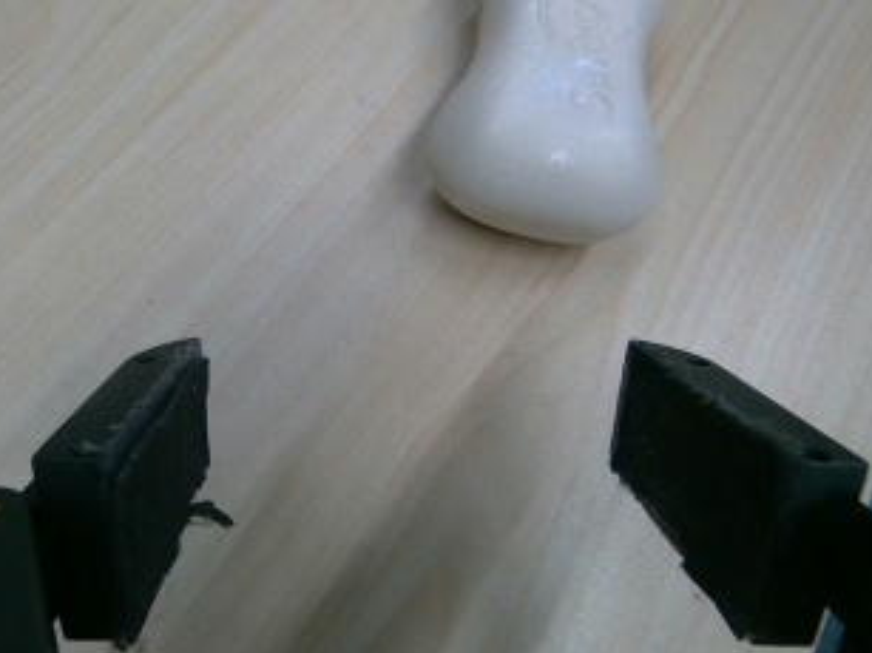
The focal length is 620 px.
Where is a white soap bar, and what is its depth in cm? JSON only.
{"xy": [543, 157], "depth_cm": 12.6}
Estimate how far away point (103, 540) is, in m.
0.067
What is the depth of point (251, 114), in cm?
16.1
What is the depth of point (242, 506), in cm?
12.8
